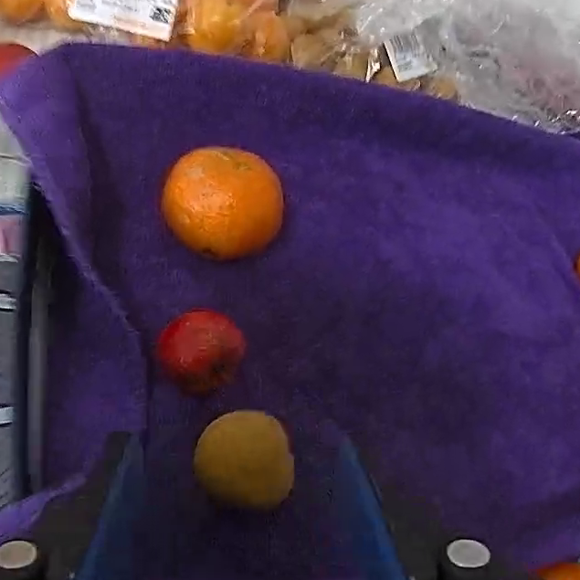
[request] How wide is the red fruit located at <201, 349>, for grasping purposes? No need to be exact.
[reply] 24 millimeters
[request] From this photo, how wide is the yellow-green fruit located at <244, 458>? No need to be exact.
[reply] 27 millimeters
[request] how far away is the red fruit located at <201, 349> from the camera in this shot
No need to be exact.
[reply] 157 millimeters
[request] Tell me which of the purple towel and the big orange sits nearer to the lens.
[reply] the big orange
